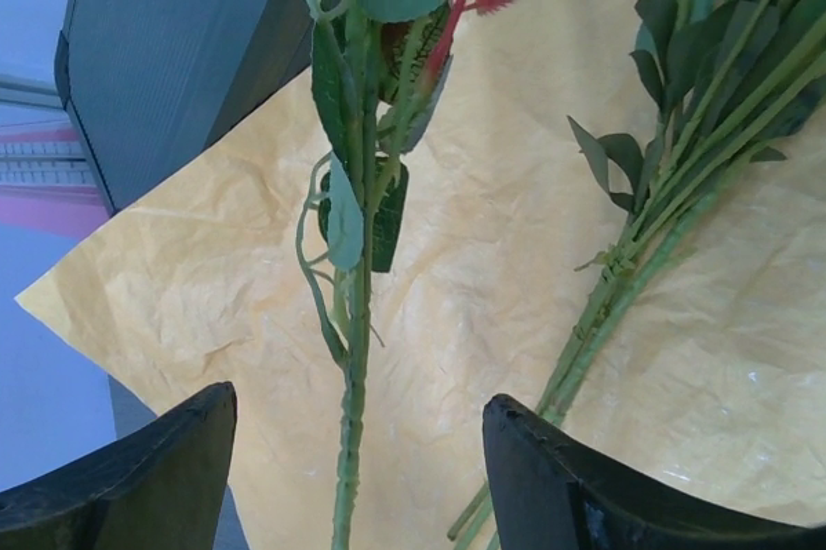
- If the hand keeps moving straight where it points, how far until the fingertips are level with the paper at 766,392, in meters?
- 0.03 m
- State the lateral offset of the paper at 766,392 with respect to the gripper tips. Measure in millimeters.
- right: 142 mm
